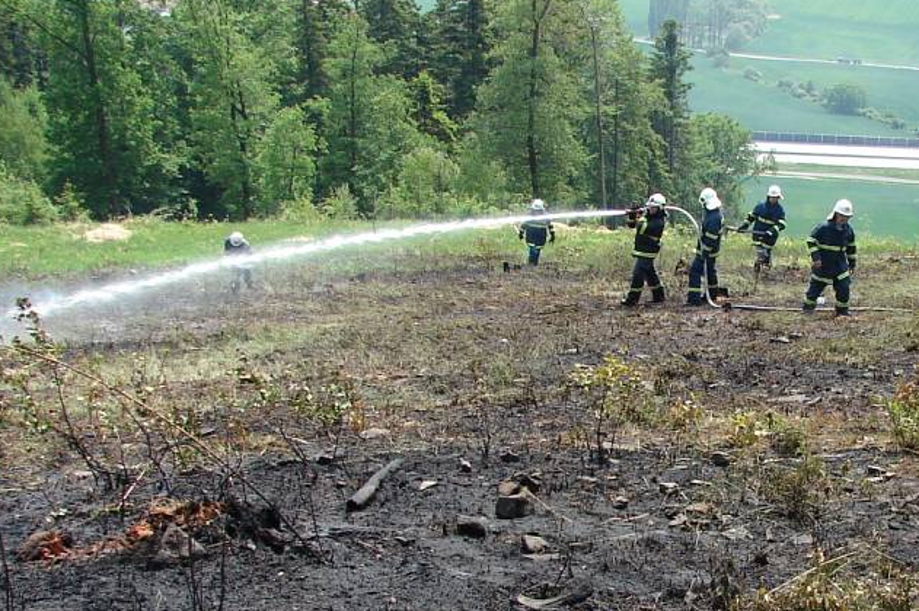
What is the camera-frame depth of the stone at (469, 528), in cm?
787.5
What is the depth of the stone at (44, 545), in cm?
753.9
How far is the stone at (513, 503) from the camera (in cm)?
826.6
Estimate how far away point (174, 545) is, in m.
7.381
